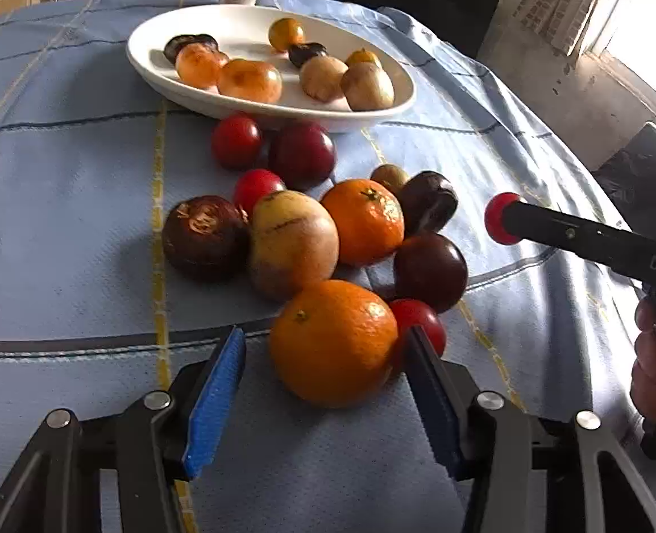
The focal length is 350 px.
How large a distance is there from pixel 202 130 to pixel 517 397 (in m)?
0.25

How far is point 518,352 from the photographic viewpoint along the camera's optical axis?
0.18 meters

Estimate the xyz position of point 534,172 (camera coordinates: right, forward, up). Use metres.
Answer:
(0.213, 0.306, 0.094)

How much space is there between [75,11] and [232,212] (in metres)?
0.50

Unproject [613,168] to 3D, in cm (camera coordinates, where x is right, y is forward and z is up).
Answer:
(105.5, 93.3, 34.3)

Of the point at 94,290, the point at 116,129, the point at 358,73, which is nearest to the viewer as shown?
the point at 94,290

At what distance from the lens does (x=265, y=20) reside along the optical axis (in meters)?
0.32

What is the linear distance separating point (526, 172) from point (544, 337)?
19.3cm

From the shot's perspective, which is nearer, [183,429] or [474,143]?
[183,429]

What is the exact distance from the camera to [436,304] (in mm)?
161

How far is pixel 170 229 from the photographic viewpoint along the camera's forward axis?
143mm

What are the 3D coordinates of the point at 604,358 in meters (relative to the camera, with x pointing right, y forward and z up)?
(0.205, 0.193, -0.071)

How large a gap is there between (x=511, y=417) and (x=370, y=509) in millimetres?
78

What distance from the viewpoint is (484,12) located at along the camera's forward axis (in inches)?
46.78

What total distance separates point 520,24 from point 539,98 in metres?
0.38

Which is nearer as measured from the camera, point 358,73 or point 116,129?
point 116,129

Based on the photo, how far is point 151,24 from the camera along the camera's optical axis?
0.759ft

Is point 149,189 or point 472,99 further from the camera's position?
point 472,99

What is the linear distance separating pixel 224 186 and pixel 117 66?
19.3 centimetres

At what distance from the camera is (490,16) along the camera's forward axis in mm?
1211

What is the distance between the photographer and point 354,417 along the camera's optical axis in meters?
0.13

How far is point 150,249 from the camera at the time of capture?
0.15 meters

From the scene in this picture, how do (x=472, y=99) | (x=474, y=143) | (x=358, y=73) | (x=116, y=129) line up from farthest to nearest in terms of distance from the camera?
(x=472, y=99) > (x=474, y=143) > (x=358, y=73) > (x=116, y=129)
